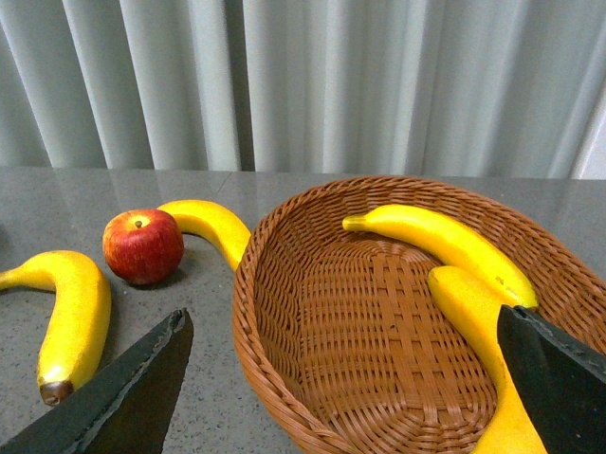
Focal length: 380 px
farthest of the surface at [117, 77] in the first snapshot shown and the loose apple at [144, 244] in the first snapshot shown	the surface at [117, 77] in the first snapshot shown
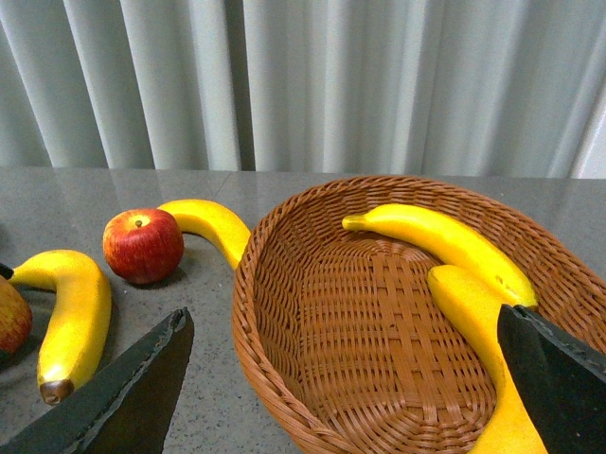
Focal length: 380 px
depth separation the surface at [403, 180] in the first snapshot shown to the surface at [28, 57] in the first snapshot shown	15.2 cm
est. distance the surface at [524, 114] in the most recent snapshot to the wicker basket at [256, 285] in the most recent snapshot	55.3 cm
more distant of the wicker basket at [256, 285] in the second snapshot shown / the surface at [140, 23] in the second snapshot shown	the surface at [140, 23] in the second snapshot shown
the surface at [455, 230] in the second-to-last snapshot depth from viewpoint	35.3 cm
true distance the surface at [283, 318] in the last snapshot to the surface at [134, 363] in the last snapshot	21.4 cm
